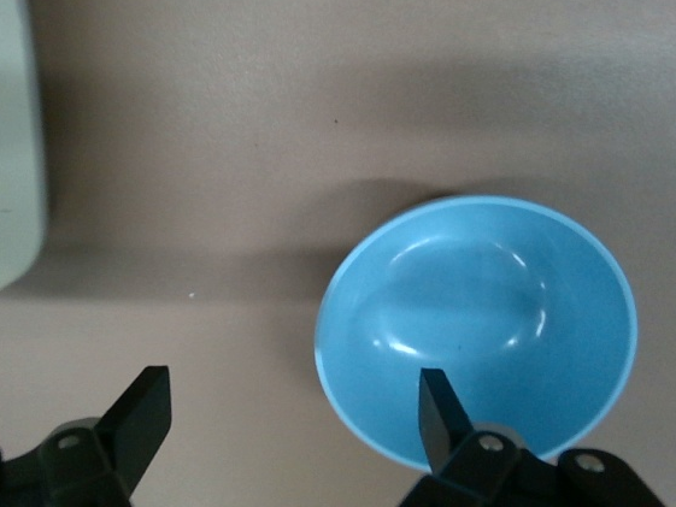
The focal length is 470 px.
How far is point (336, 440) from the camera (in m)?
0.284
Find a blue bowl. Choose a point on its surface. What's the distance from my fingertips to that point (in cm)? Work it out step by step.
Where the fingertips would meet: at (293, 399), depth ≈ 16.4 cm
Blue bowl: at (492, 290), depth ≈ 23.8 cm
Ahead = object depth − fingertip depth = 23.8 − 16.4 = 7.4 cm
Right of the fingertips ≈ 9.7 cm
Down from the fingertips ≈ -2.8 cm
Distance = √(ahead² + right² + down²) = √(7.4² + 9.7² + (-2.8)²) = 12.5 cm
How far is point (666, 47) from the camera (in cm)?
21.2
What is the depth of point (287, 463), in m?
0.291
